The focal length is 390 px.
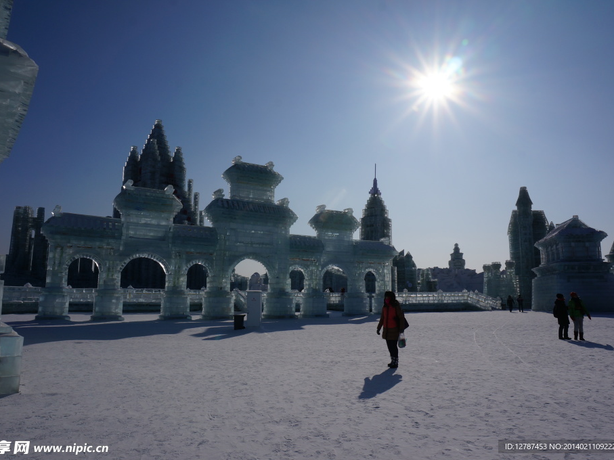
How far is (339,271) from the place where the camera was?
3528cm

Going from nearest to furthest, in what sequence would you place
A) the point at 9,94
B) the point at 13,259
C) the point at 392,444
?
the point at 392,444
the point at 9,94
the point at 13,259

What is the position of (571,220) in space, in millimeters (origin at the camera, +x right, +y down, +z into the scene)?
(20799, -776, 30719)

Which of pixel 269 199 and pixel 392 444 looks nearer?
pixel 392 444

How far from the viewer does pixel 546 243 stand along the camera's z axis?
31.6 meters

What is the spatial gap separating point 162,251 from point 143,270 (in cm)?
2657

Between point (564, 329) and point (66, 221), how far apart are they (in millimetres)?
21768

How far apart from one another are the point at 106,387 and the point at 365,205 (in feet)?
223

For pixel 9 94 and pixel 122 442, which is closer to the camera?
pixel 122 442

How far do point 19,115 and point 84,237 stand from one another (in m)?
14.4

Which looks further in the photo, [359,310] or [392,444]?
[359,310]

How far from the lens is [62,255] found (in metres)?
19.5

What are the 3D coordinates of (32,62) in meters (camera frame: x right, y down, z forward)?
(-4.32, -2.64, 6.26)

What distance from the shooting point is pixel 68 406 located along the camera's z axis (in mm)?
4827

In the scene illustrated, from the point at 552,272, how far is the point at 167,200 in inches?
1109

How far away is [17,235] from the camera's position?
49.0 metres

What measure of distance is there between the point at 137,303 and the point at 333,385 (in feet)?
84.5

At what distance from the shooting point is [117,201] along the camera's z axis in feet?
67.7

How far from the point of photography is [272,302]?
2292 centimetres

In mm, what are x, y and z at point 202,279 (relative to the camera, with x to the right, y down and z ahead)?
(-13007, 6119, 49235)

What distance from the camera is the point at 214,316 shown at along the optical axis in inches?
834

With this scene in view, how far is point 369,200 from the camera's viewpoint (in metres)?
72.2

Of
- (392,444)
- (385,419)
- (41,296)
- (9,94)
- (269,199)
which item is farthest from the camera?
(269,199)
